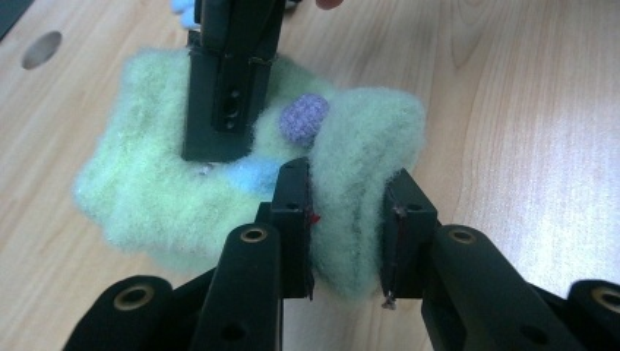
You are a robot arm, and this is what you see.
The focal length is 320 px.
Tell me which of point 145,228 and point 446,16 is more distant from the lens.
point 446,16

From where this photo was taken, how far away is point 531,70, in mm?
159

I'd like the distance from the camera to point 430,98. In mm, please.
169

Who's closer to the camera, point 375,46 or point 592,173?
point 592,173

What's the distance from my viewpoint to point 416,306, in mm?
133

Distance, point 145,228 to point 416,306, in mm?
109

